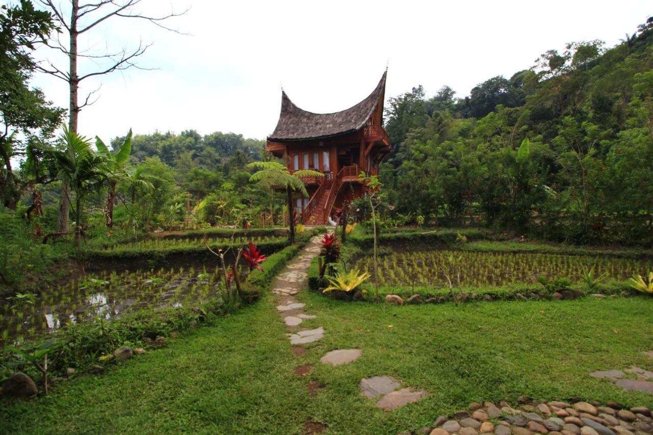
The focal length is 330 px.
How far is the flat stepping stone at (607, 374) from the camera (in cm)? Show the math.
Endpoints: (589, 374), (625, 374)
True size ~ 31.6 cm
Size in pixels = 625 - 589 = 36 px
Distance from the camera = focal length * true size / size in pixels = 330 * 31.6 / 36 = 289.7 cm
